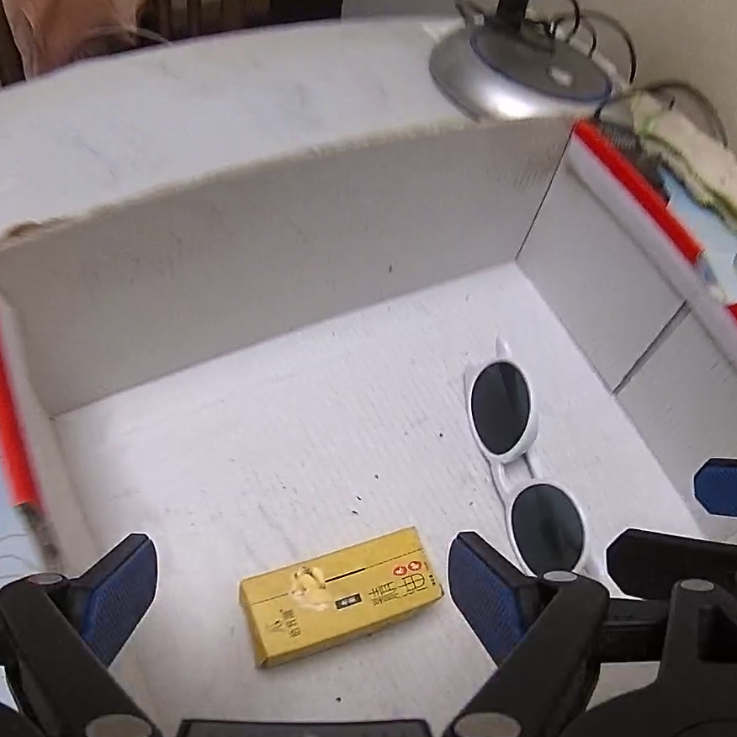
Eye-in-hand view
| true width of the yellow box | 1.2 inches |
